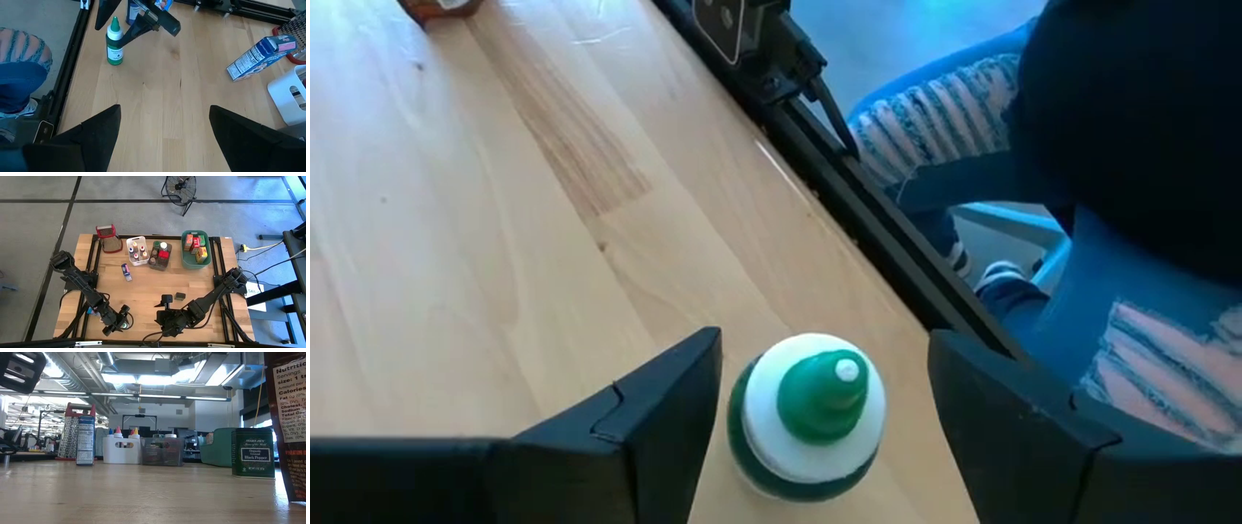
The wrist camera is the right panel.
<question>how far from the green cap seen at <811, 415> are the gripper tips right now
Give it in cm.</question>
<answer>3.0</answer>
